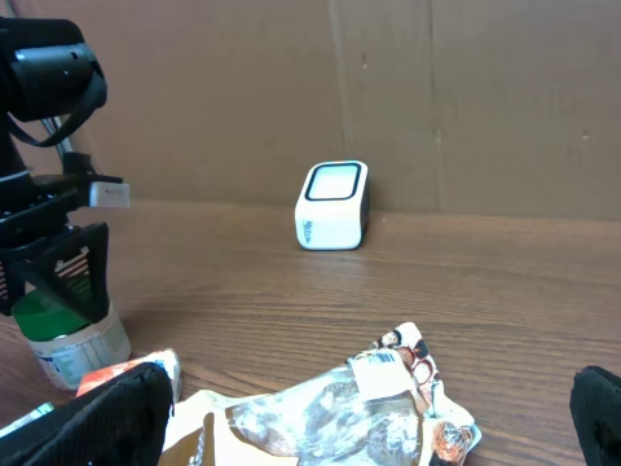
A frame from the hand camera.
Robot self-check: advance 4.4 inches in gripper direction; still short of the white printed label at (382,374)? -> Yes.
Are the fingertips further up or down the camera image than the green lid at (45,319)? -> Down.
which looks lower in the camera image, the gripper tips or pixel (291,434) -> Pixel (291,434).
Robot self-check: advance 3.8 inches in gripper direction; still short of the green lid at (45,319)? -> Yes.
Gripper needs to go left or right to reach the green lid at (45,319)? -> Left.
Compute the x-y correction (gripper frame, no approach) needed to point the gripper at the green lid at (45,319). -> Left 10.4 inches, then down 5.1 inches.
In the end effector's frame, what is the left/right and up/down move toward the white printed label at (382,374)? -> Right 0.2 inches, then down 6.0 inches.
